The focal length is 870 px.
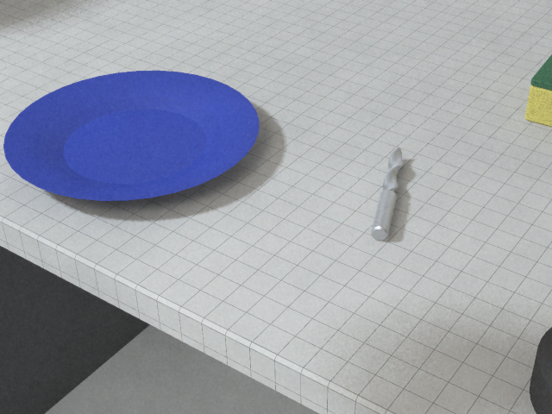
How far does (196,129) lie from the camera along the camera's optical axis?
711 millimetres

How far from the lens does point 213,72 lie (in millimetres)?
801

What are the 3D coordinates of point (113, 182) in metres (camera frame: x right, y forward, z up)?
(-0.121, 0.651, 0.018)

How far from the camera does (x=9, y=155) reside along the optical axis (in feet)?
2.15

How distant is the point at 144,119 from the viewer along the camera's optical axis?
0.73m

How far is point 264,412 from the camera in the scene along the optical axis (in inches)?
55.09

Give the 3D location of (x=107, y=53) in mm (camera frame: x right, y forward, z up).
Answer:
(-161, 839, 147)

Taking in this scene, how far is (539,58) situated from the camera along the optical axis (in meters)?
0.81

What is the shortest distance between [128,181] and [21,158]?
0.08m

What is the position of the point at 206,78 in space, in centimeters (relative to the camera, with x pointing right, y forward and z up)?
(-6.0, 75.2, 11.0)

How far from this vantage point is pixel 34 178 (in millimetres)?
634

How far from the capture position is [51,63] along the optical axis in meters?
0.82

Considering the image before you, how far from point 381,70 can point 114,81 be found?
0.792 feet

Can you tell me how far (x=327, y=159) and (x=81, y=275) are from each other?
0.21 meters

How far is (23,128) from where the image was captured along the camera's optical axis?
695 millimetres

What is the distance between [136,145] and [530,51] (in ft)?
1.28
